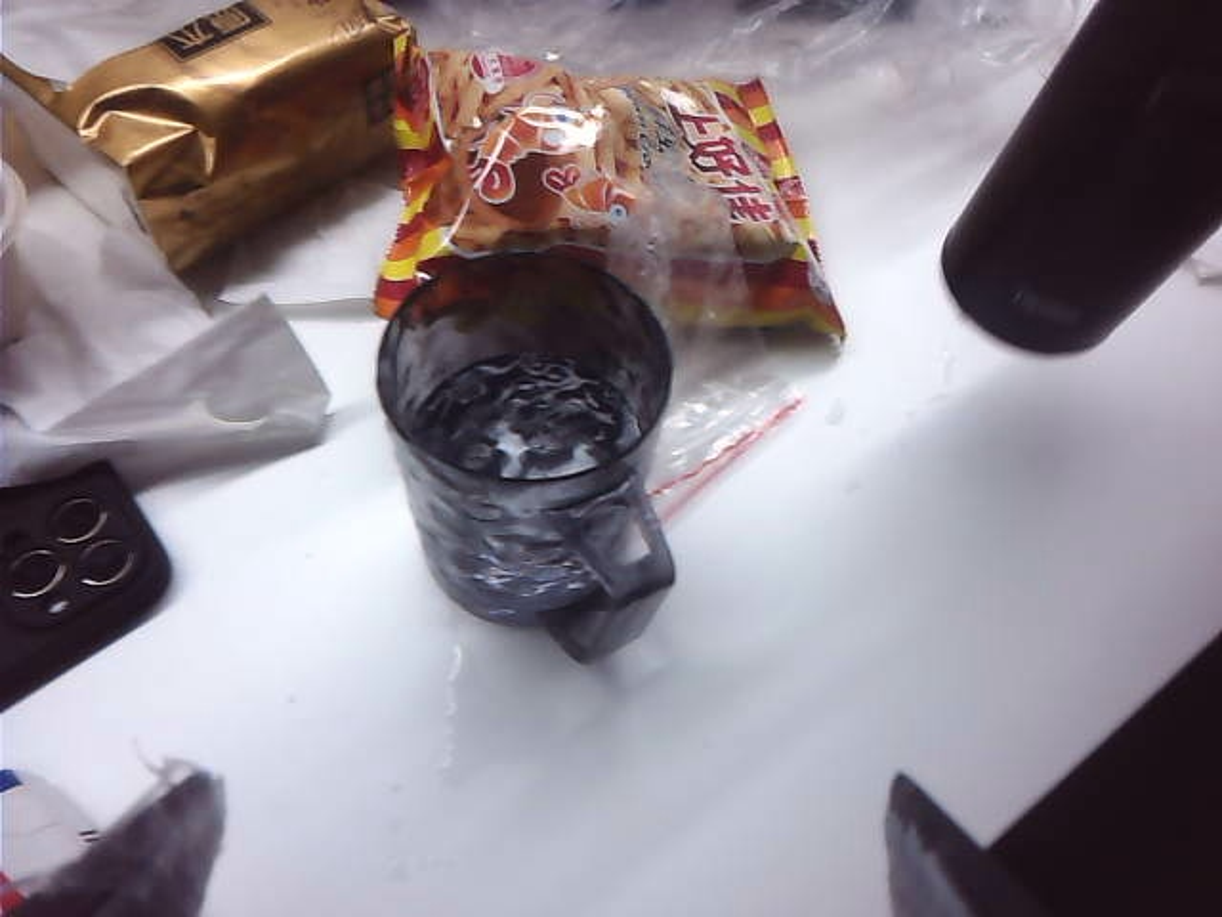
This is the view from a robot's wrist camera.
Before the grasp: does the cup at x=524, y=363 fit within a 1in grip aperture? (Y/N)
N.
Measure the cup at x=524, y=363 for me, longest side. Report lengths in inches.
4.6
